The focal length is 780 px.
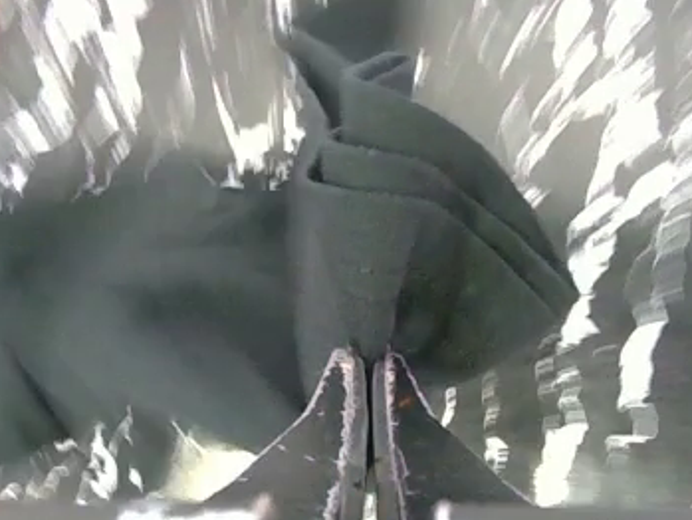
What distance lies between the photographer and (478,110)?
1.678 feet

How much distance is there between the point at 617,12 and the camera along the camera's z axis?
50.4 centimetres

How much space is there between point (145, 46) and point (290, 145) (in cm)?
14.0

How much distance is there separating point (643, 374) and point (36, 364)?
1.269 ft

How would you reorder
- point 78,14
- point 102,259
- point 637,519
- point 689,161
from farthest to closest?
1. point 78,14
2. point 102,259
3. point 689,161
4. point 637,519

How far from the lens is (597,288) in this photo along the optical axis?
18.57 inches

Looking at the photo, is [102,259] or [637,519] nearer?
[637,519]

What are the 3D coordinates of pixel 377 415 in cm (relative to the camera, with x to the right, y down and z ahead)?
(0.5, 2.3, 11.2)

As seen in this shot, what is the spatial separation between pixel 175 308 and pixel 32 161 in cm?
17.2

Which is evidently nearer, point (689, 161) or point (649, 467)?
point (649, 467)

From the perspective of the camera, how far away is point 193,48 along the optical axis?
22.34 inches

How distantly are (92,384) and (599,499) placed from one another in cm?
32.5

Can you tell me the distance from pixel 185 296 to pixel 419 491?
17.30 inches

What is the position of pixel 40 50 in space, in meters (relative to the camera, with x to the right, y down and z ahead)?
(-0.230, -0.158, 0.595)

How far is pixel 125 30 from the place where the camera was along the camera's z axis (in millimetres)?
583

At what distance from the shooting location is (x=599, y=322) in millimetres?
467

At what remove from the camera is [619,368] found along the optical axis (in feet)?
1.51

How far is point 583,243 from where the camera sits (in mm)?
479

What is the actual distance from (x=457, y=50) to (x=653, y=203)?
0.539 feet

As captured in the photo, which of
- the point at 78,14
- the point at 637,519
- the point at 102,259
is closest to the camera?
the point at 637,519

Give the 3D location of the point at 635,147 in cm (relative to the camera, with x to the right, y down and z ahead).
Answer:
(18.3, -7.1, 48.4)

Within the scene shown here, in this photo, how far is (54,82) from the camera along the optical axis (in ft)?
1.93
